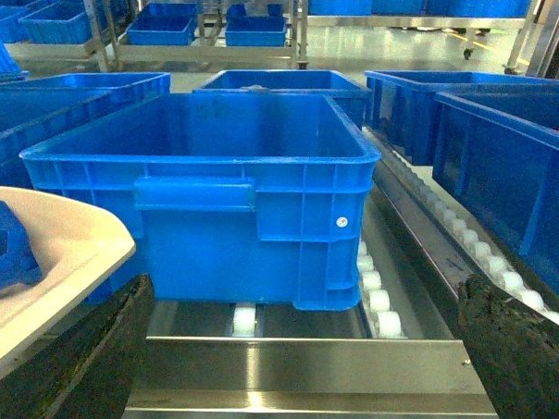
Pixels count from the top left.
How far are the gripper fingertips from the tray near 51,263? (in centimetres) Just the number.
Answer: 29.9
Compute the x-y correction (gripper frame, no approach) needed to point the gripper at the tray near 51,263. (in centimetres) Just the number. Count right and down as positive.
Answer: (-20.3, 13.5)
